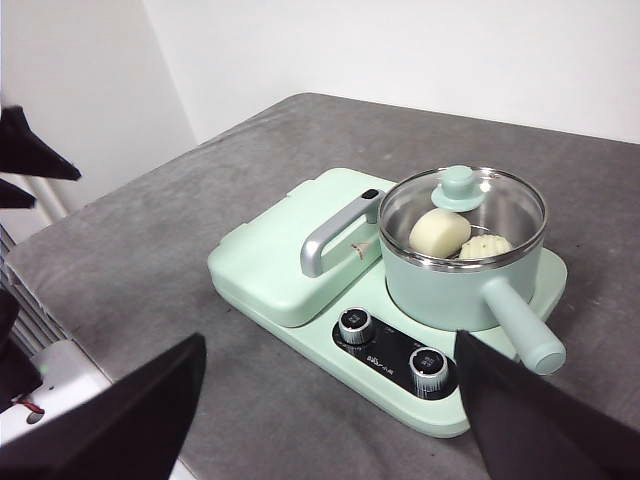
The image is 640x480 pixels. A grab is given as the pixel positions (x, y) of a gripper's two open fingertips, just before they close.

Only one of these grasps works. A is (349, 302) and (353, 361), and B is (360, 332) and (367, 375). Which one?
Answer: A

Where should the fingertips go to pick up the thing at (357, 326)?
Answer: [[336, 312], [370, 353]]

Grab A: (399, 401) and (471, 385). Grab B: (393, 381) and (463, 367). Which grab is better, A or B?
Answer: B

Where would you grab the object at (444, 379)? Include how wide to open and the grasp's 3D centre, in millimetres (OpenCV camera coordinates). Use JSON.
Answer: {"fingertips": [[398, 373], [459, 373]], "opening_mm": 52, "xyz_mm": [89, 120, 402]}

